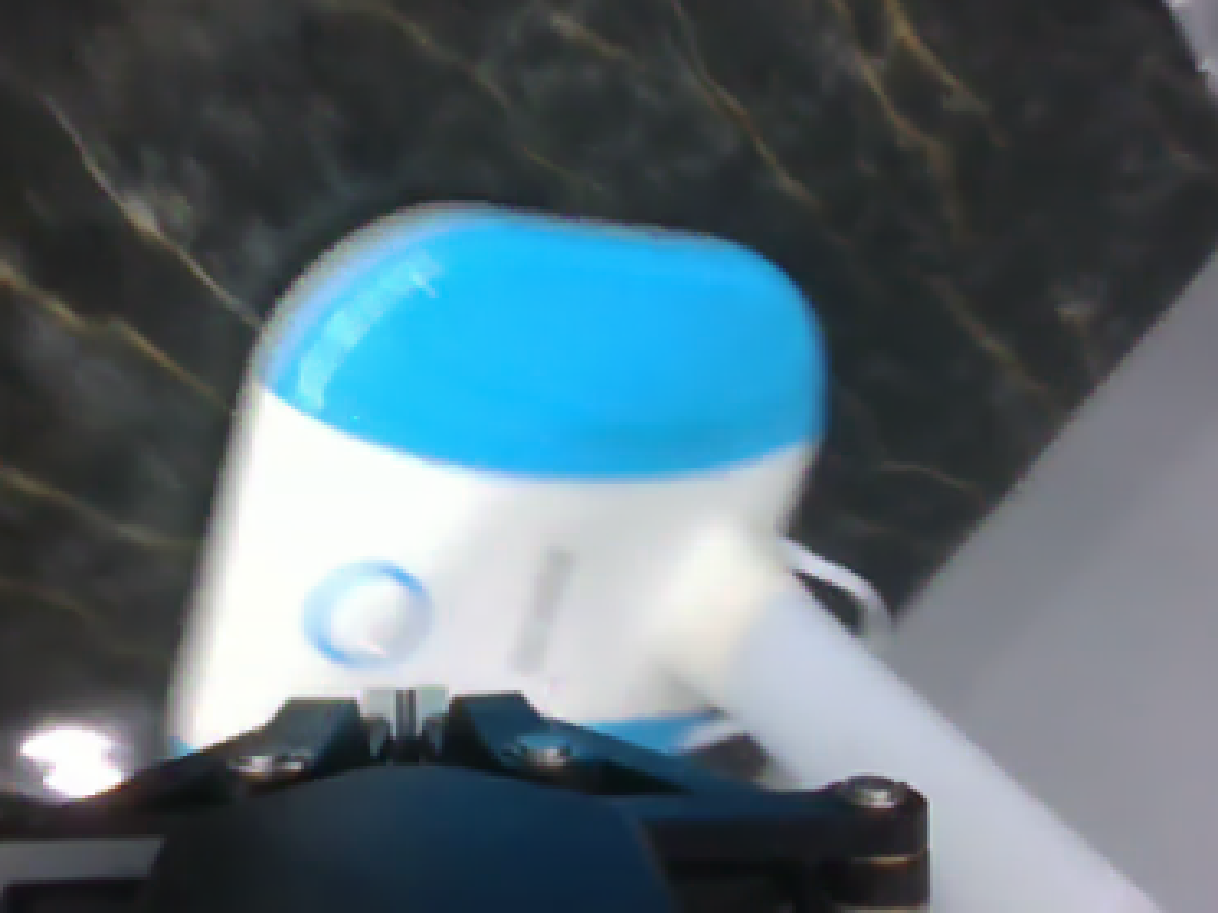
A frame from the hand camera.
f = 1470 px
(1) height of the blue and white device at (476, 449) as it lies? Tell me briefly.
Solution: It stands 3.5 cm high.
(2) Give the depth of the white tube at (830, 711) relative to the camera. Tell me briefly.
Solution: The white tube at (830, 711) sits about 32.7 cm away.
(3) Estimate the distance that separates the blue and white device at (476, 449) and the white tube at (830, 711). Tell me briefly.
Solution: Looks like 9.7 cm.
